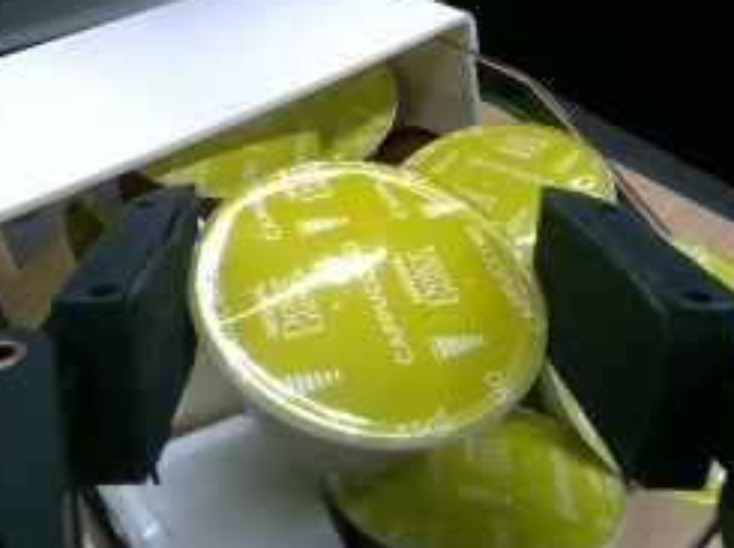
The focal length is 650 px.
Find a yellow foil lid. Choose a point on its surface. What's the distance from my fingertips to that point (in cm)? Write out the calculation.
Where the fingertips would meet: pixel (358, 241), depth ≈ 11.4 cm
Yellow foil lid: pixel (367, 303), depth ≈ 8.7 cm
Ahead = object depth - fingertip depth = 8.7 - 11.4 = -2.7 cm
Right of the fingertips ≈ -0.1 cm
Down from the fingertips ≈ 0.7 cm
Straight-line distance = sqrt(ahead^2 + right^2 + down^2) = sqrt((-2.7)^2 + (-0.1)^2 + 0.7^2) = 2.8 cm
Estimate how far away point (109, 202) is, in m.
0.146
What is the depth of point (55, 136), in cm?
13.3
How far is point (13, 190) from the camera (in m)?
0.119
